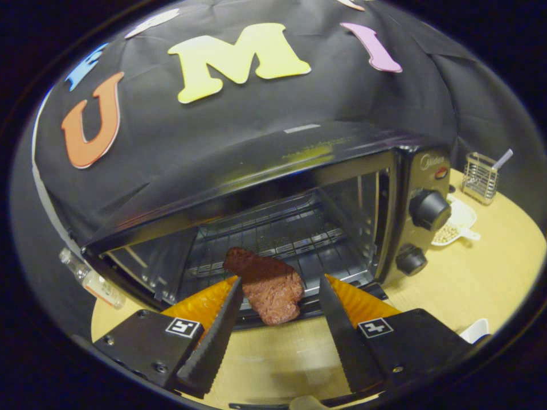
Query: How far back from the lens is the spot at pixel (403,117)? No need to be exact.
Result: Around 42 cm.
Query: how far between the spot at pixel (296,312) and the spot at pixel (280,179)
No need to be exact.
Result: About 13 cm.
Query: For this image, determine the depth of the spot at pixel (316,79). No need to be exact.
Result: I'd estimate 37 cm.
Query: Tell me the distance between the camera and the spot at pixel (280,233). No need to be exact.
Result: 27 cm from the camera.
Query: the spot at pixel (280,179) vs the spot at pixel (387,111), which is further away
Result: Looks like the spot at pixel (387,111).
